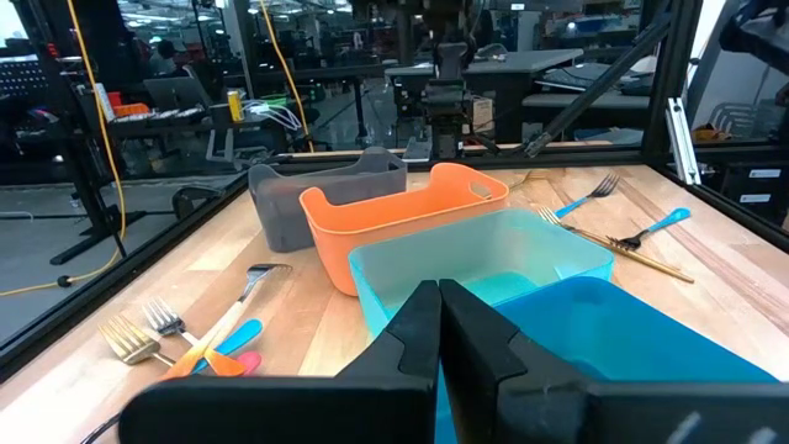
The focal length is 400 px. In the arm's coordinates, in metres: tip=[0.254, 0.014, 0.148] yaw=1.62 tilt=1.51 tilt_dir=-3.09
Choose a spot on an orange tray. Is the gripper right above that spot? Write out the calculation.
Orange tray: pixel (461, 195)
Spot straight below the gripper: below the picture
Gap right in the picture ≈ 0.059 m
Gap up in the picture ≈ 0.360 m
Picture right, in the arm's axes = (cos(yaw), sin(yaw)) = (cos(1.62), sin(1.62)) = (-0.049, 0.999)
Picture up, in the arm's axes = (-sin(yaw), cos(yaw)) = (-0.999, -0.049)
Move = gap right × picture right + gap up × picture up = 0.059 × (-0.049, 0.999) + 0.360 × (-0.999, -0.049) = (-0.363, 0.041) m
Goal = tip + move = (0.254, 0.014) + (-0.363, 0.041) = (-0.109, 0.055) m
Distance to move = √((-0.363)² + 0.041²) = 0.365 m
Lined up (within 0.02 m)? 0.365 ≥ 0.02, so no
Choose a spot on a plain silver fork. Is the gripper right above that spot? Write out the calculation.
Plain silver fork: pixel (165, 321)
Spot straight below the gripper: below the picture
Gap right in the picture ≈ -0.235 m
Gap up in the picture ≈ 0.209 m
Picture right, in the arm's axes = (cos(yaw), sin(yaw)) = (cos(1.62), sin(1.62)) = (-0.049, 0.999)
Picture up, in the arm's axes = (-sin(yaw), cos(yaw)) = (-0.999, -0.049)
Move = gap right × picture right + gap up × picture up = -0.235 × (-0.049, 0.999) + 0.209 × (-0.999, -0.049) = (-0.197, -0.245) m
Goal = tip + move = (0.254, 0.014) + (-0.197, -0.245) = (0.057, -0.231) m
Distance to move = √((-0.197)² + (-0.245)²) = 0.314 m
Lined up (within 0.02 m)? 0.314 ≥ 0.02, so no
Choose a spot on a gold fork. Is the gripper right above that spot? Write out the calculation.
Gold fork: pixel (136, 347)
Spot straight below the gripper: below the picture
Gap right in the picture ≈ -0.243 m
Gap up in the picture ≈ 0.174 m
Picture right, in the arm's axes = (cos(yaw), sin(yaw)) = (cos(1.62), sin(1.62)) = (-0.049, 0.999)
Picture up, in the arm's axes = (-sin(yaw), cos(yaw)) = (-0.999, -0.049)
Move = gap right × picture right + gap up × picture up = -0.243 × (-0.049, 0.999) + 0.174 × (-0.999, -0.049) = (-0.162, -0.251) m
Goal = tip + move = (0.254, 0.014) + (-0.162, -0.251) = (0.092, -0.237) m
Distance to move = √((-0.162)² + (-0.251)²) = 0.299 m
Lined up (within 0.02 m)? 0.299 ≥ 0.02, so no
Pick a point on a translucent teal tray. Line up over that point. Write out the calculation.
Translucent teal tray: pixel (502, 252)
Spot straight below the gripper: below the picture
Gap right in the picture ≈ 0.088 m
Gap up in the picture ≈ 0.271 m
Picture right, in the arm's axes = (cos(yaw), sin(yaw)) = (cos(1.62), sin(1.62)) = (-0.049, 0.999)
Picture up, in the arm's axes = (-sin(yaw), cos(yaw)) = (-0.999, -0.049)
Move = gap right × picture right + gap up × picture up = 0.088 × (-0.049, 0.999) + 0.271 × (-0.999, -0.049) = (-0.275, 0.075) m
Goal = tip + move = (0.254, 0.014) + (-0.275, 0.075) = (-0.021, 0.089) m
Distance to move = √((-0.275)² + 0.075²) = 0.285 m
Lined up before moving (within 0.02 m)? 0.285 ≥ 0.02, so no
